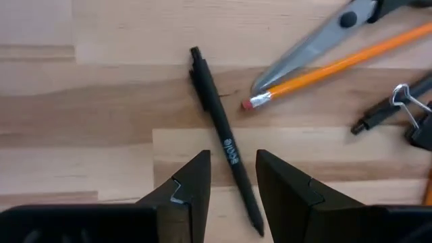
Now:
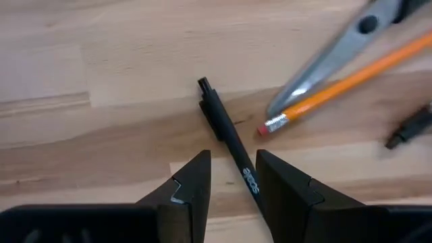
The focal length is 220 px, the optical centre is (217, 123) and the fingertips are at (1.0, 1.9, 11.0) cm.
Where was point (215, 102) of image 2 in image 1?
[204, 73]
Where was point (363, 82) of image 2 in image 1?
[338, 73]
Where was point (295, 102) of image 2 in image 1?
[278, 83]
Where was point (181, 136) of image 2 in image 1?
[167, 102]
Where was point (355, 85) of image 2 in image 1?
[331, 74]
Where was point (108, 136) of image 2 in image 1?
[91, 95]
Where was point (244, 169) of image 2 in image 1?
[225, 140]
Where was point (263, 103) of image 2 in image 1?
[249, 80]
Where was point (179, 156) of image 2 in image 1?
[163, 123]
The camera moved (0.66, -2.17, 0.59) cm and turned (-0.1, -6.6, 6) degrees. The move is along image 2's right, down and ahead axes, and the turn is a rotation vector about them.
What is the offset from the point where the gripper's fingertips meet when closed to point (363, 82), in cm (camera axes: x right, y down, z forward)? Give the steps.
Same point in image 1: (338, 73)
Lens distortion: small
Without the rotation = (338, 73) rotated by (0.1, 6.6, -6) degrees = (367, 54)
Shift in y = 54 − 82 = -28 px
Pixels from centre = 54 − 123 = -69 px
Depth = (focal length × move down − pixels from centre × move ahead) / shift = (220 × (-2.17) − (-69) × 0.59) / (-28) = (-477.4 − (-40.71)) / (-28) = -436.69 / (-28) = 15.6 cm
Right of the camera = (x − centre x) × depth / focal length = (363 − 217) × 15.6 / 220 = 10.4 cm
Down from the camera = (y − centre y) × depth / focal length = (82 − 123) × 15.6 / 220 = -2.9 cm
Offset = (right, down, depth) − fingertips = (10.4, -2.9, 15.6) − (1.0, 1.9, 11.0) = (9.4, -4.8, 4.6) cm
Between the fingers? no
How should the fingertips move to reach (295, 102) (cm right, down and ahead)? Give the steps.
Same point in image 1: (278, 83)
Lens distortion: small
Without the rotation = (278, 83) rotated by (0.1, 6.6, -6) degrees = (301, 73)
Shift in y = 73 − 102 = -29 px
Pixels from centre = 73 − 123 = -50 px
Depth = (focal length × move down − pixels from centre × move ahead) / shift = (220 × (-2.17) − (-50) × 0.59) / (-29) = (-477.4 − (-29.5)) / (-29) = -447.9 / (-29) = 15.4 cm
Right of the camera = (x − centre x) × depth / focal length = (295 − 217) × 15.4 / 220 = 5.5 cm
Down from the camera = (y − centre y) × depth / focal length = (102 − 123) × 15.4 / 220 = -1.5 cm
Offset = (right, down, depth) − fingertips = (5.5, -1.5, 15.4) − (1.0, 1.9, 11.0) = (4.5, -3.4, 4.4) cm
Between the fingers? no
